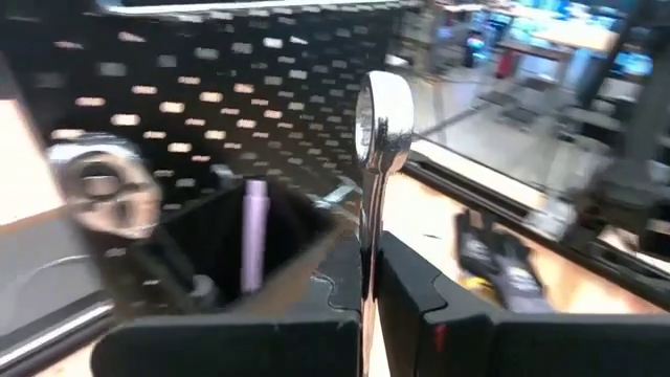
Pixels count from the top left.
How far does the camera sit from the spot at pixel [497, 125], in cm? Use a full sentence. The spot at pixel [497, 125] appears at a camera distance of 346.0 cm.
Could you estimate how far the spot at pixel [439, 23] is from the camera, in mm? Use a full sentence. The camera sees the spot at pixel [439, 23] at a depth of 4532 mm.
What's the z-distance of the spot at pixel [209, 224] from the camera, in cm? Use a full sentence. The spot at pixel [209, 224] lies at roughly 22.7 cm from the camera.
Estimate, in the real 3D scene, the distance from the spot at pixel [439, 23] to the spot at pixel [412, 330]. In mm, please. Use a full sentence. The distance of the spot at pixel [439, 23] from the spot at pixel [412, 330] is about 5200 mm.
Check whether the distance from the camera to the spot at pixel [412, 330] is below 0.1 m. yes
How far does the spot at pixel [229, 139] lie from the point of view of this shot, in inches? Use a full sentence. Seen from the camera, the spot at pixel [229, 139] lies at a depth of 9.2 in.
